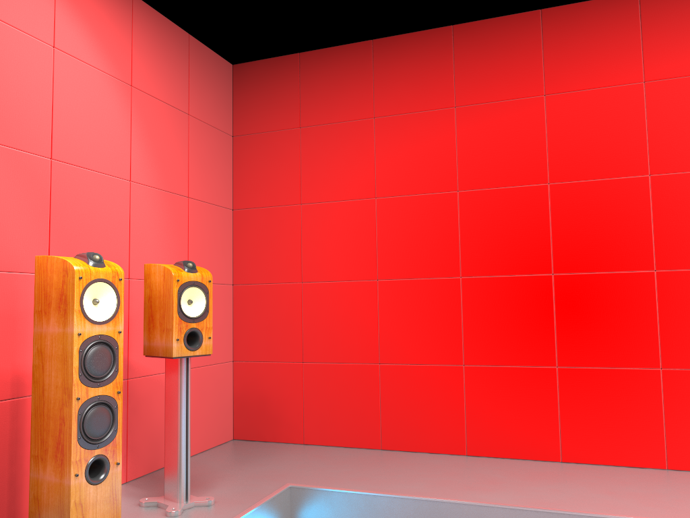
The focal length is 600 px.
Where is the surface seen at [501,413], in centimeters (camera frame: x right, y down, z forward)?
(86, 85, 330)

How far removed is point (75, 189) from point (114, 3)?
101cm

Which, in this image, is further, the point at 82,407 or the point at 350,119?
the point at 350,119

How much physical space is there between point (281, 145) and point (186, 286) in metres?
1.60

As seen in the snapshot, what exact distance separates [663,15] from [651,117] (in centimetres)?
55

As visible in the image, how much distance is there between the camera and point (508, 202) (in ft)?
11.0

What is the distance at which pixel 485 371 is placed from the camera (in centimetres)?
334

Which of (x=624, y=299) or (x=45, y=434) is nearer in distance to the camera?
(x=45, y=434)

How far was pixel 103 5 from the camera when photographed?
9.61ft

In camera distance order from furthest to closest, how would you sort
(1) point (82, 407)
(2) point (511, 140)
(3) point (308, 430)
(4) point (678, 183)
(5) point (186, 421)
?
(3) point (308, 430)
(2) point (511, 140)
(4) point (678, 183)
(5) point (186, 421)
(1) point (82, 407)

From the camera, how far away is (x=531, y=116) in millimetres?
3352

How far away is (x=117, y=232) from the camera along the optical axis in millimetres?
2951

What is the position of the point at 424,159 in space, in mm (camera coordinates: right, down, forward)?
(475, -591, 3551)

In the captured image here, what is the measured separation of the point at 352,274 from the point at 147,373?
4.28 feet

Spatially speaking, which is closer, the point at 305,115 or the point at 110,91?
the point at 110,91

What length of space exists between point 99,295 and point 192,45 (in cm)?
207

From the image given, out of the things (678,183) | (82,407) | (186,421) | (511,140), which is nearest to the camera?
(82,407)

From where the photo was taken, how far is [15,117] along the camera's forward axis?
2.43 m

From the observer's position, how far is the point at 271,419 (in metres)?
3.78

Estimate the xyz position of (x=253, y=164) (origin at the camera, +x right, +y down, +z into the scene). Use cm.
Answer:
(-60, -62, 396)

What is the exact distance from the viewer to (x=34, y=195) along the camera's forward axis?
2.50m

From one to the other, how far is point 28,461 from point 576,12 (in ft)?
11.4

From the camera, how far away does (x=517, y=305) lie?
331 centimetres
